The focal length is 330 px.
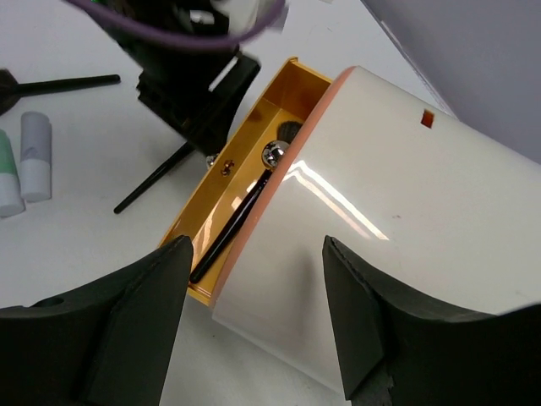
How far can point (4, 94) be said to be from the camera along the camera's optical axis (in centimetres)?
45.6

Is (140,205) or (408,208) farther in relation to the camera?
(140,205)

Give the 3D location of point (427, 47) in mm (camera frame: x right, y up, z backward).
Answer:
(246, 251, -514)

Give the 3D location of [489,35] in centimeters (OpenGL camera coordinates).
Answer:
(28.1, 22.2, -42.0)

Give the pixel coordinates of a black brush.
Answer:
(237, 218)

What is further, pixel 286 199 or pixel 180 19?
pixel 180 19

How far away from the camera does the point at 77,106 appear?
46.7cm

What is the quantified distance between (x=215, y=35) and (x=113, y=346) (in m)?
0.275

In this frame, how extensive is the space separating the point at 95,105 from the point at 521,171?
19.74 inches

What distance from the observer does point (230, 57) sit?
287 millimetres

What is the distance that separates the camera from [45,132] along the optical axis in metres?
0.432

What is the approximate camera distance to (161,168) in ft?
1.434

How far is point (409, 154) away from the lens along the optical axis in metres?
0.187

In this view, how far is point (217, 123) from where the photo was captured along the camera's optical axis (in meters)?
0.303

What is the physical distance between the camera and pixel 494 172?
192 mm

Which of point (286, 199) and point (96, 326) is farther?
point (286, 199)

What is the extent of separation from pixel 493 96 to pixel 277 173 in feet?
1.397

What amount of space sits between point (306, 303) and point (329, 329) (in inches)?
0.76
